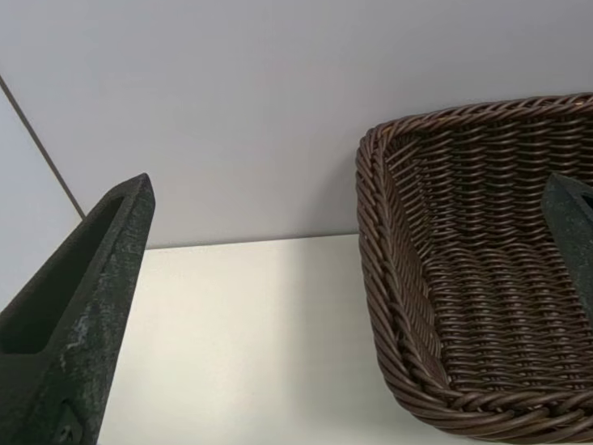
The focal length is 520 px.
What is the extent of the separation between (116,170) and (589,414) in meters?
0.32

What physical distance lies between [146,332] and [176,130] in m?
0.14

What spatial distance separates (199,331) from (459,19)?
25.9 cm

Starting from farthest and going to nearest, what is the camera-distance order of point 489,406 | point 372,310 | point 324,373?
1. point 324,373
2. point 372,310
3. point 489,406

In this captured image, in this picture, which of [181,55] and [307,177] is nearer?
[181,55]

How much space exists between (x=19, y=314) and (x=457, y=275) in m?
0.31

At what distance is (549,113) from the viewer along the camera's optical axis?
0.30 meters

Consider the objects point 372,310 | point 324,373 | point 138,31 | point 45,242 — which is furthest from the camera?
point 45,242

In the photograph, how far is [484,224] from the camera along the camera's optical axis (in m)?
0.36

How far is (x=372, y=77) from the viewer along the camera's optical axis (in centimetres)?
31.2

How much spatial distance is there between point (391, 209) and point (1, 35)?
25.3cm

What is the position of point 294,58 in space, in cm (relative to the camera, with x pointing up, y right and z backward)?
(9.7, -0.1, -30.7)

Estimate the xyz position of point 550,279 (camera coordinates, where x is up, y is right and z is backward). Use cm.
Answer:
(-3.6, 16.2, -33.1)

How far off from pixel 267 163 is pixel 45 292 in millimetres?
287

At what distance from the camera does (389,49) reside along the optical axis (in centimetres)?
29.9

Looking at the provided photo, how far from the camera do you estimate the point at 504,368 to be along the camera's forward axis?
0.29 m

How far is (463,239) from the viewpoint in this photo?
36.4 cm

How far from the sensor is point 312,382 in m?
0.32

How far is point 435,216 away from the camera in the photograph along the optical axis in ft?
1.16

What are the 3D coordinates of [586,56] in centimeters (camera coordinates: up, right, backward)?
(9.6, 16.7, -29.4)

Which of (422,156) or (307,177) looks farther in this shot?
(307,177)

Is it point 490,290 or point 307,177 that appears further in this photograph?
point 307,177

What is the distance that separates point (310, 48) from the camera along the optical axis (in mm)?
302
